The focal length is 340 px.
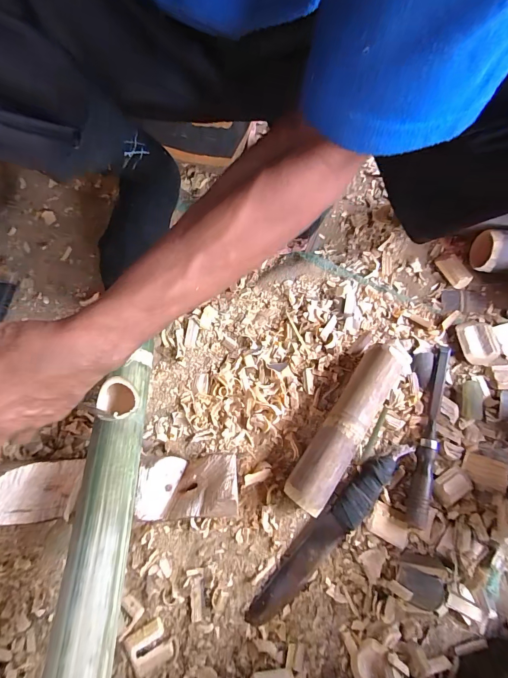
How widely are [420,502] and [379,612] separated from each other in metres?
0.14

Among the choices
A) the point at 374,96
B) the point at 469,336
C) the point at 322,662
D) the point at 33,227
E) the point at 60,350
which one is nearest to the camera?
the point at 374,96

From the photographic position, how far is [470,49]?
169 millimetres

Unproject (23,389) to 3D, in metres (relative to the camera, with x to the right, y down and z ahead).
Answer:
(-0.173, 0.038, 0.255)

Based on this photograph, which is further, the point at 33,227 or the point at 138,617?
the point at 33,227

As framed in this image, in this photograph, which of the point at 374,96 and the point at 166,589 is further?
the point at 166,589

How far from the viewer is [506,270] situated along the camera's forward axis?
0.52 metres

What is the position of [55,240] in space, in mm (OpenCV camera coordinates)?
(-320, -160, 549)

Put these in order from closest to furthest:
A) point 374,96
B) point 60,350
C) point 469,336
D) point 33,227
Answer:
point 374,96 < point 60,350 < point 469,336 < point 33,227

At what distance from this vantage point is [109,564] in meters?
0.34

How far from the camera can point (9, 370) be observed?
9.83 inches

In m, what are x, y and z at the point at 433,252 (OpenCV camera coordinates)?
(0.289, -0.139, 0.548)

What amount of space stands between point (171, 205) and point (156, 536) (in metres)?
0.44

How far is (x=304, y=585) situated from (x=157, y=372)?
1.091 ft

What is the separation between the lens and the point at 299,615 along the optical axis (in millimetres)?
407

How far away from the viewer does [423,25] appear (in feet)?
0.51

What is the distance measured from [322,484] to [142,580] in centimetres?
25.2

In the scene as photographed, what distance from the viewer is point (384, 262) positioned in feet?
1.78

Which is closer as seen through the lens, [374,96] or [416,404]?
[374,96]

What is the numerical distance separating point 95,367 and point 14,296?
0.36 m

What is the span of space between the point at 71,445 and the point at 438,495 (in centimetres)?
48.8

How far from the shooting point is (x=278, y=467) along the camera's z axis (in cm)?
45.5

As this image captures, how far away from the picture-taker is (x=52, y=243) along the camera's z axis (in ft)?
1.79
